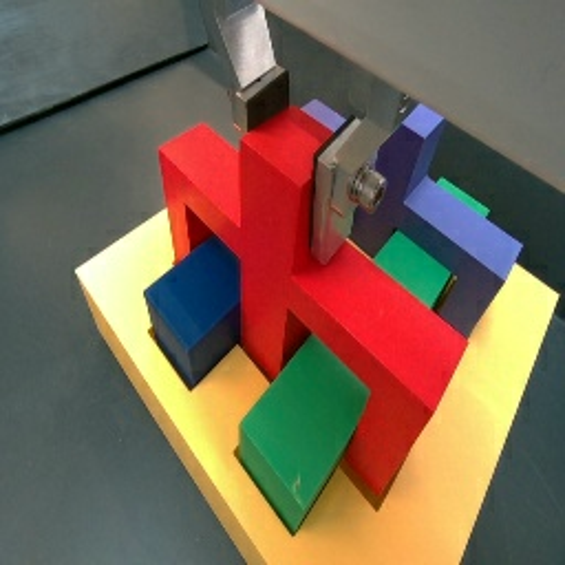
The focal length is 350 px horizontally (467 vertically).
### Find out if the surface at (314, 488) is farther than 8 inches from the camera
No

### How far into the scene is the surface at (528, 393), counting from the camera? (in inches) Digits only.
10.3

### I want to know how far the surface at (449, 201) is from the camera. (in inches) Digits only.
8.3

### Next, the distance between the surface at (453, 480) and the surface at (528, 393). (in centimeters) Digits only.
14.2

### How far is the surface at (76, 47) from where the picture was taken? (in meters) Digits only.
0.393

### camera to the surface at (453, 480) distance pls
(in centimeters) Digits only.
16.9

